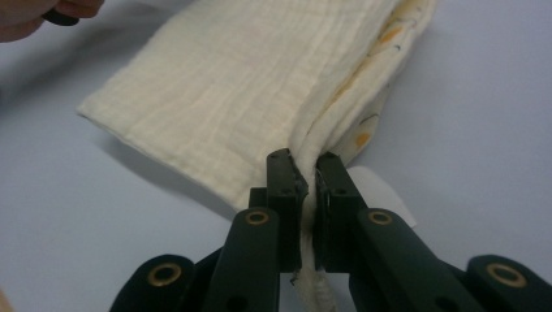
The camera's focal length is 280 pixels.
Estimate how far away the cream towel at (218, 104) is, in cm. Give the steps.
Physical size ≈ 16.5 cm
Edge pixels: (83, 104), (382, 104)
Size in pixels = 382 - 83 = 299 px
Depth = focal length * physical size / size in pixels = 280 * 16.5 / 299 = 15.5 cm
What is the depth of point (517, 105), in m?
0.14
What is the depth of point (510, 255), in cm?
11.3
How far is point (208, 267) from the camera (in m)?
0.06
